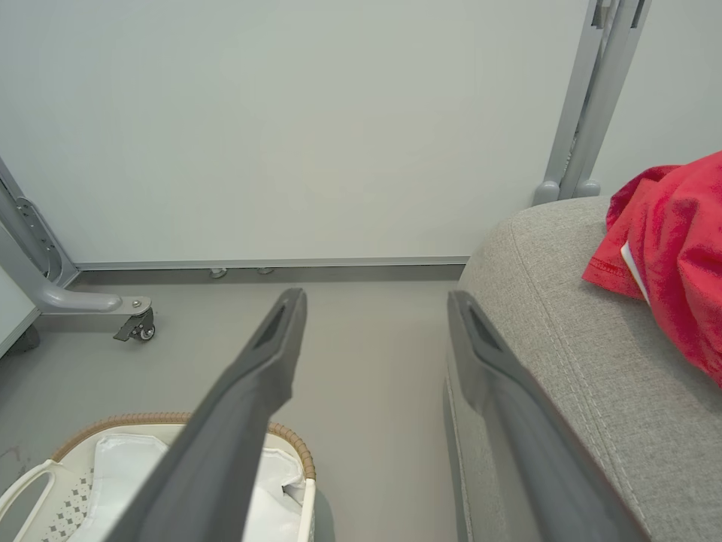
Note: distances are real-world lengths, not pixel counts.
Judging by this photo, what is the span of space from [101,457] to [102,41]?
55.5 centimetres

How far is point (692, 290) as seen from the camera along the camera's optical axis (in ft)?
0.58

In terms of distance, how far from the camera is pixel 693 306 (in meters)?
0.18

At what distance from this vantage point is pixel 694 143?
0.57 m

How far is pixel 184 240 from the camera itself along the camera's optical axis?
728 mm

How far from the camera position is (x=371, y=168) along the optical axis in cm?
62.2

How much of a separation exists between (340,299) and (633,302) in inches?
22.15

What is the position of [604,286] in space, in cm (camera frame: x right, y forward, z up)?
(16.7, 24.9, -1.1)

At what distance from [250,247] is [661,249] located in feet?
2.16

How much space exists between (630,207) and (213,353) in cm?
64.8

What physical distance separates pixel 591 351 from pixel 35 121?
82.2 centimetres

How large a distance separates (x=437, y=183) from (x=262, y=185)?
1.004 feet

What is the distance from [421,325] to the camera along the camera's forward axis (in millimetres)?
693

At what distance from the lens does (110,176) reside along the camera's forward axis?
0.64 m

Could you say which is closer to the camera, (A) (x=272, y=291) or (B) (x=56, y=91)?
(B) (x=56, y=91)

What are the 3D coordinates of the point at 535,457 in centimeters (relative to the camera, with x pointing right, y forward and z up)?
(2.9, 6.1, -3.1)

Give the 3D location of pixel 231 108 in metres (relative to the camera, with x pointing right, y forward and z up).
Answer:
(-0.201, 0.567, 0.251)

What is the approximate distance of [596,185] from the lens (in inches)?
24.25

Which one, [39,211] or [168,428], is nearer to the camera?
[168,428]

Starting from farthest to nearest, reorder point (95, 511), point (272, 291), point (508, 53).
point (272, 291) → point (508, 53) → point (95, 511)

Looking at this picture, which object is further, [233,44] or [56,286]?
[56,286]

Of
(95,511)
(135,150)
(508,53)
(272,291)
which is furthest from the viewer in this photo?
(272,291)

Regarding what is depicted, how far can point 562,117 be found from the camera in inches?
22.03
